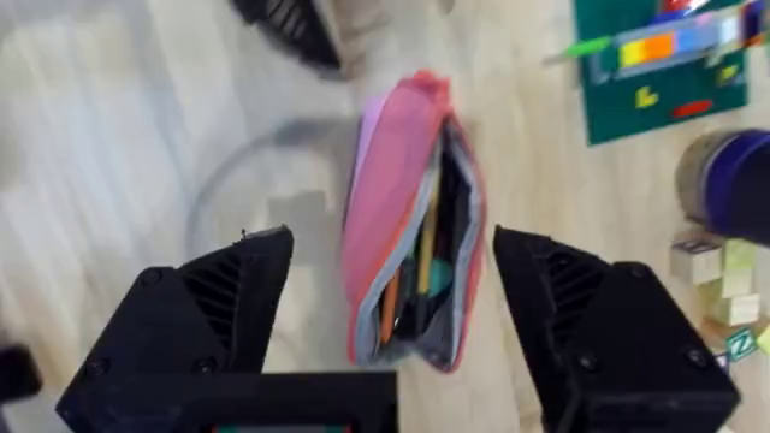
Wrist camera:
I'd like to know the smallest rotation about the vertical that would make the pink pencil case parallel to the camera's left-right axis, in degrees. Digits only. 88
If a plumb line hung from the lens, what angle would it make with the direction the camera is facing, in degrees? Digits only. 14
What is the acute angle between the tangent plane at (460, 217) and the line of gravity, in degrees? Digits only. 4
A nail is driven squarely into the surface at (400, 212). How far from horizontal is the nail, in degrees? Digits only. 31
